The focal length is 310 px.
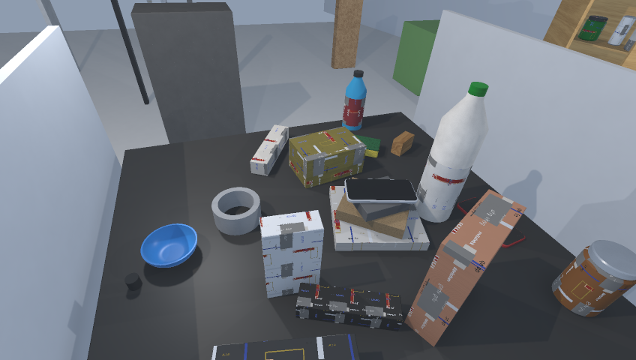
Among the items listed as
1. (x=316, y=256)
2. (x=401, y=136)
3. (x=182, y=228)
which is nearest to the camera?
(x=316, y=256)

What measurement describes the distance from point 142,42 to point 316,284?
1.500 m

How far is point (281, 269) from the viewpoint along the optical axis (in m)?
0.505

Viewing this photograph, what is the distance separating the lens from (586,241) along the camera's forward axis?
0.705 m

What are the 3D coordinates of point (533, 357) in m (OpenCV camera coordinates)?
(0.345, 0.284, 0.494)

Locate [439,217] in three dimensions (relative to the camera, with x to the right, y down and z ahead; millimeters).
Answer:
(277, 87, 706)

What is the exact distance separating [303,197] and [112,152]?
56.0cm

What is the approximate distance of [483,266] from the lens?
0.369 metres

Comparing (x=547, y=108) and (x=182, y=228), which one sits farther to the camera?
(x=547, y=108)

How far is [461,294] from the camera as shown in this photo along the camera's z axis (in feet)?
1.337

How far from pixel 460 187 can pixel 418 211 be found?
112mm

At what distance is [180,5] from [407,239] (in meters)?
1.613

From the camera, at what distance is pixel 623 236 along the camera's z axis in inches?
25.03

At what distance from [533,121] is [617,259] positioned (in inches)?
15.34

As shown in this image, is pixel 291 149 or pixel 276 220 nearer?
pixel 276 220

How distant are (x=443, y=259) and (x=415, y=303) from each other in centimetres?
12.1

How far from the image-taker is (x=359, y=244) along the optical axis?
0.627m

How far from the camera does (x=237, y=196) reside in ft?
2.314

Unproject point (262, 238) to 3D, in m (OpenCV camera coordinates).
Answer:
(-0.080, 0.085, 0.448)

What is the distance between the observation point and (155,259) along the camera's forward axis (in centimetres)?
59.1

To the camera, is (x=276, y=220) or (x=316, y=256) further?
(x=316, y=256)

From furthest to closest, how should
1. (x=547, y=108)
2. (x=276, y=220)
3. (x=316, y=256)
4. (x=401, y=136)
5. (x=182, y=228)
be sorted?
1. (x=401, y=136)
2. (x=547, y=108)
3. (x=182, y=228)
4. (x=316, y=256)
5. (x=276, y=220)

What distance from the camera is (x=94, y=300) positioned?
584mm
